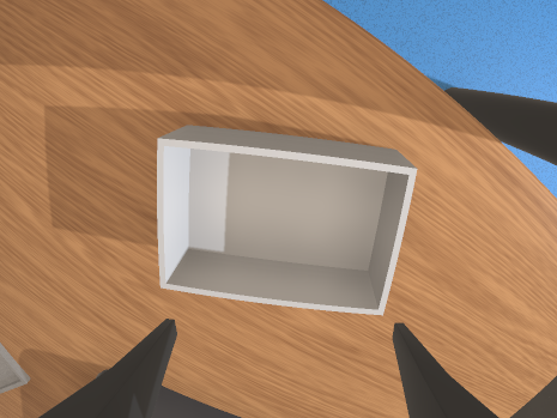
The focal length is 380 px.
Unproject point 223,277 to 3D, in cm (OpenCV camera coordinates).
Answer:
(-3.6, 4.4, 24.5)

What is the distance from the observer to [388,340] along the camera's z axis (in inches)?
11.61

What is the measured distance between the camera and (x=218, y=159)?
0.826 ft

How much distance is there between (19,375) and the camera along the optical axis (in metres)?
0.35

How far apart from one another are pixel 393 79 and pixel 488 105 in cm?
49.1

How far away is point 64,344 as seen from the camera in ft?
1.09

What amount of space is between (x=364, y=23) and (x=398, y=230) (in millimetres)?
778

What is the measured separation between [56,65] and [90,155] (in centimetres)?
7.4

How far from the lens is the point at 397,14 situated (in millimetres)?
807

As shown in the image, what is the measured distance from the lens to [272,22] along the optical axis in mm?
221

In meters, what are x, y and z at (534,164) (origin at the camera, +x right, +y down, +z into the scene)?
(0.709, -0.124, 0.893)

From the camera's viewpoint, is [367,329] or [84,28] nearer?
[84,28]

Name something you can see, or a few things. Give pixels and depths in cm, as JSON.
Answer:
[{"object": "bin", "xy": [280, 218], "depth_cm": 26.2}]

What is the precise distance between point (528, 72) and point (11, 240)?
111.0 cm

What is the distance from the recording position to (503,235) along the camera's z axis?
256mm

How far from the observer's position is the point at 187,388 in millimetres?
333
